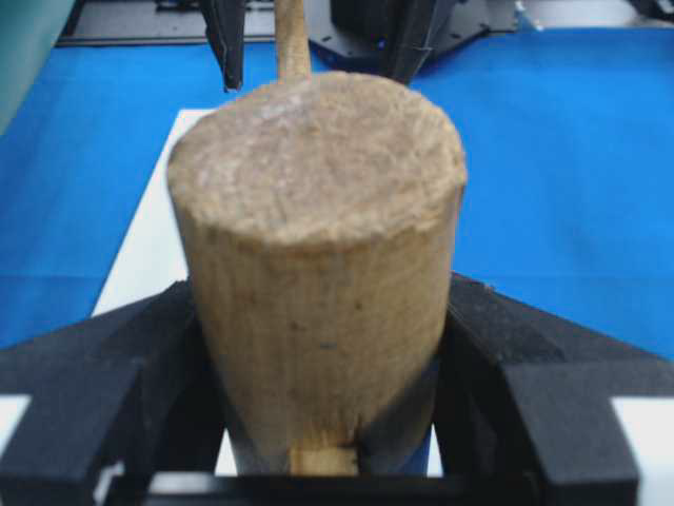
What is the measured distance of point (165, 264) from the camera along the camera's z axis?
1.576ft

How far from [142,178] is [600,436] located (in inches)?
20.34

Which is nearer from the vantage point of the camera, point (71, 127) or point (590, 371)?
point (590, 371)

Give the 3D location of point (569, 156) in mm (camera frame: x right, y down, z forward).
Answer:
(193, -82, 555)

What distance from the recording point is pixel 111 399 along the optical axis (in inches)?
3.63

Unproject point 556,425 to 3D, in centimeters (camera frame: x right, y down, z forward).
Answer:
(3.0, 2.2, 9.0)

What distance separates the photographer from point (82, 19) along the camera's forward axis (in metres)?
0.788

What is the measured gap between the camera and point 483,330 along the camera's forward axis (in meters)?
0.111

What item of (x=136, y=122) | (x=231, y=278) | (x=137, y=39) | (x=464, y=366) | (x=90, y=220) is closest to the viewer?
(x=231, y=278)

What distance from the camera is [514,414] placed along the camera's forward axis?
9.6cm

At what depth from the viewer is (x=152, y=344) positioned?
0.105 metres

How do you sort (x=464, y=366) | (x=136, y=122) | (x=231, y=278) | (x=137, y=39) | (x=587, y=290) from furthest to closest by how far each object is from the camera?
1. (x=137, y=39)
2. (x=136, y=122)
3. (x=587, y=290)
4. (x=464, y=366)
5. (x=231, y=278)

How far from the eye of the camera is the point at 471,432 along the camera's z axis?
116mm

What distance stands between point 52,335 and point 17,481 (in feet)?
0.083

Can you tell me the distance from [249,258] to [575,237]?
0.446 metres

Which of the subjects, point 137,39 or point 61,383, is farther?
point 137,39

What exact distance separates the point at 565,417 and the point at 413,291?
26 mm

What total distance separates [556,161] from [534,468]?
0.498 metres

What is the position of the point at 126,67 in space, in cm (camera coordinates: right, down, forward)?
(-21.0, -19.4, 69.3)

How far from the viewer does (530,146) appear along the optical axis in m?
0.566

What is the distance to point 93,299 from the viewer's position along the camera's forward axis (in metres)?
0.467

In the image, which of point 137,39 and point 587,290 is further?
point 137,39

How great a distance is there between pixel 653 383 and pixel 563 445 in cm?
1.5
